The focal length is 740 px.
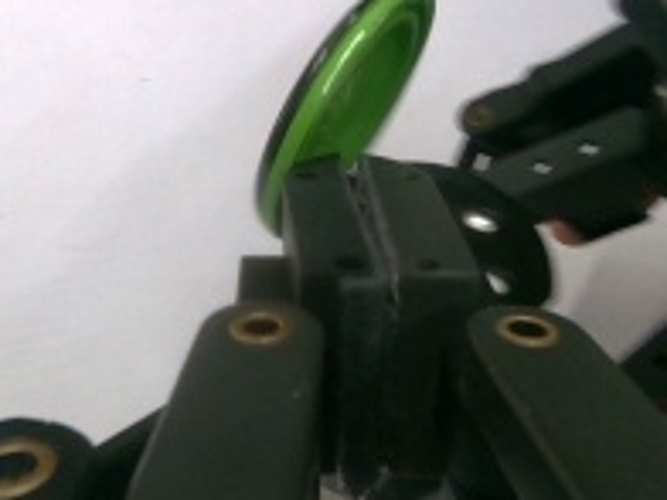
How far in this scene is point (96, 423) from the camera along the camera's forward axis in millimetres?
201

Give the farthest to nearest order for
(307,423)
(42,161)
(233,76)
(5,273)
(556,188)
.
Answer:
(233,76) > (42,161) > (5,273) > (556,188) > (307,423)

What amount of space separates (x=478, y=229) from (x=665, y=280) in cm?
16.1

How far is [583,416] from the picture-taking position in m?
0.068

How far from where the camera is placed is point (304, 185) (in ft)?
0.361

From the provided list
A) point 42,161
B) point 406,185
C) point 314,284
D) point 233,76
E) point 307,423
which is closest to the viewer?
point 307,423

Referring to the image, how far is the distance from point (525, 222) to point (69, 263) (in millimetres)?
156

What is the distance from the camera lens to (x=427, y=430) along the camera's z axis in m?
0.093

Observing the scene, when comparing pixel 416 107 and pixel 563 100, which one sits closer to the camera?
pixel 563 100

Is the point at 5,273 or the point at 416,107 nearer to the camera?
the point at 5,273

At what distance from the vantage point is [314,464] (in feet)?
0.222

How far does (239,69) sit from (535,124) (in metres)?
0.148

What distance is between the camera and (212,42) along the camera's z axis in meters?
0.291

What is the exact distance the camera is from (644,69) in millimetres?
158

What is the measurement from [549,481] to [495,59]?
266mm

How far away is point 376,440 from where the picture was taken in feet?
0.304

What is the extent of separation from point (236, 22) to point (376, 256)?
230mm

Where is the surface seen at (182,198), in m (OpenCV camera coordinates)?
(-0.051, -0.017, 0.248)

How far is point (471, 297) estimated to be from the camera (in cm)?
8.9

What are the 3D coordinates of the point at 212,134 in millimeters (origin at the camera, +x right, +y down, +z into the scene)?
(-43, -41, 265)

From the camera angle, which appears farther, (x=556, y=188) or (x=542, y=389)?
(x=556, y=188)

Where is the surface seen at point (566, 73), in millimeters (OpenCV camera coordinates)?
(50, -38, 162)
